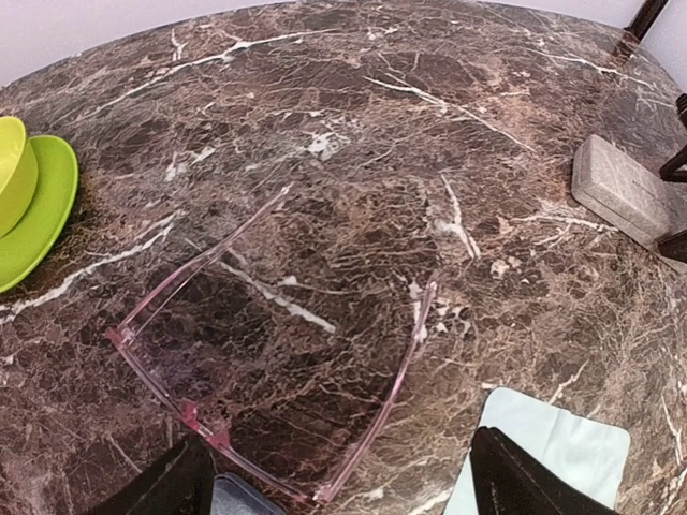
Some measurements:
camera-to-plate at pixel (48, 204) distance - 23cm
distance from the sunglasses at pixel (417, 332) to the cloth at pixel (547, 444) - 12cm
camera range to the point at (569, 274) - 24cm
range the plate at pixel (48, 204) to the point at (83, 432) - 18cm
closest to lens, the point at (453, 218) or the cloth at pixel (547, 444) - the cloth at pixel (547, 444)
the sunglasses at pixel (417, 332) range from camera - 22cm
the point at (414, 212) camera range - 25cm
